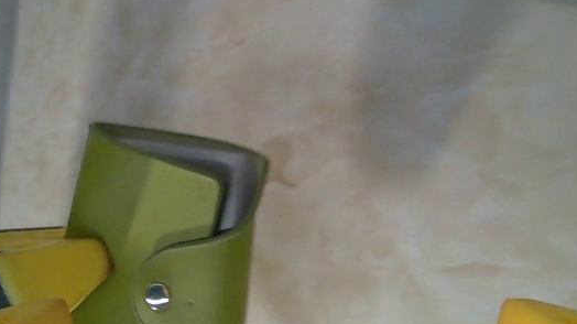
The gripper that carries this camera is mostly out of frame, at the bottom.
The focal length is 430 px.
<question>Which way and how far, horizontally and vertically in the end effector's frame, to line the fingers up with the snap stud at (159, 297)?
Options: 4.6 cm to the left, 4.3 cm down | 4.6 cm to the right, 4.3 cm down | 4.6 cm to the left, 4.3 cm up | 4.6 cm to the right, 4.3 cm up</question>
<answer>4.6 cm to the left, 4.3 cm down</answer>
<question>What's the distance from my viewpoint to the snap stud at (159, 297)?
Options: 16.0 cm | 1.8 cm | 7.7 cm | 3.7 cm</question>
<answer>16.0 cm</answer>
